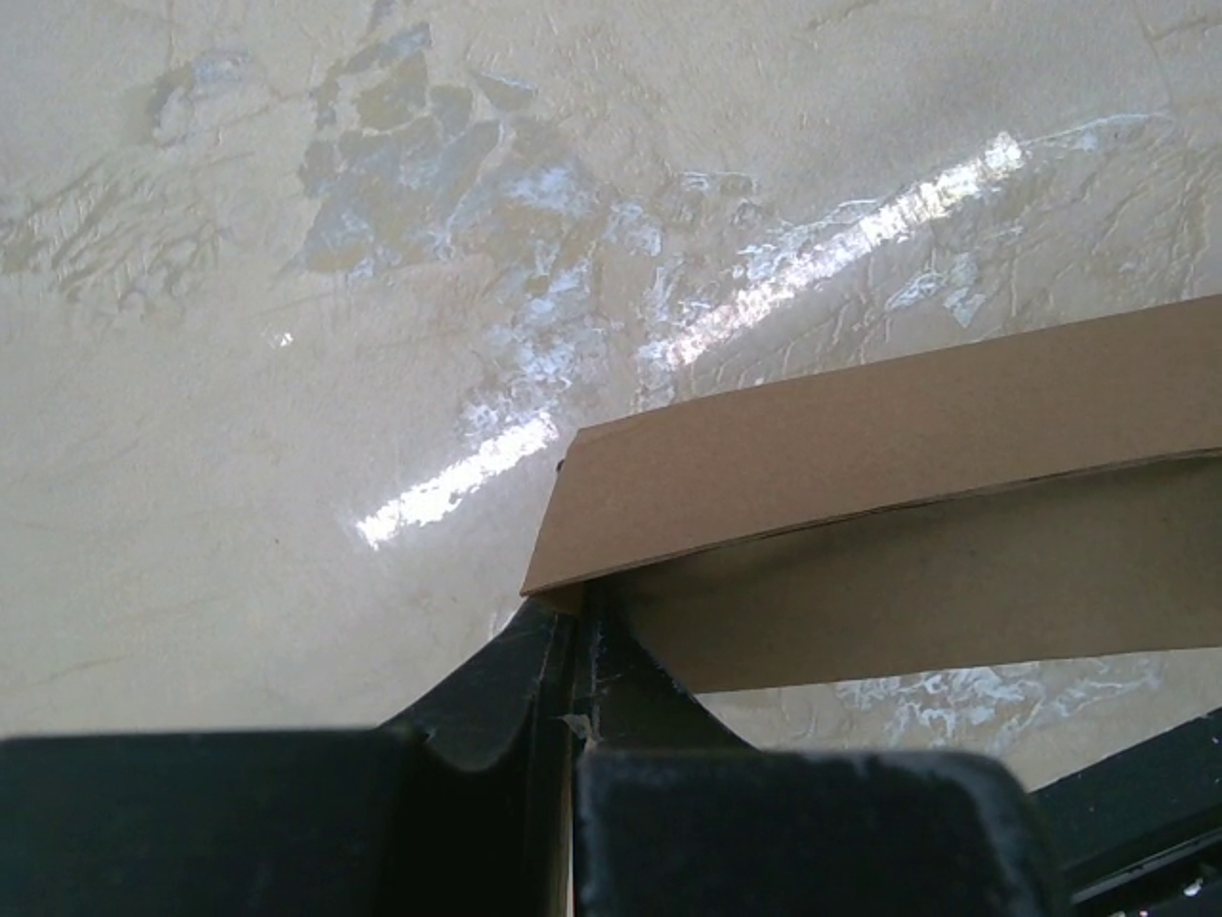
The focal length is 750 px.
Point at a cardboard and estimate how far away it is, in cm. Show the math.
Location: (867, 533)
Edges: (865, 367), (893, 673)
Apparent span = sqrt((893 - 865)**2 + (673 - 367)**2) = 307 px
Physical span ~ 5.9 cm
Depth = focal length * physical span / apparent span = 750 * 5.9 / 307 = 14.4 cm
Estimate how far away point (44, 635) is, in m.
0.284
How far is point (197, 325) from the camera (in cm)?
26.8
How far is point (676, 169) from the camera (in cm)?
23.6
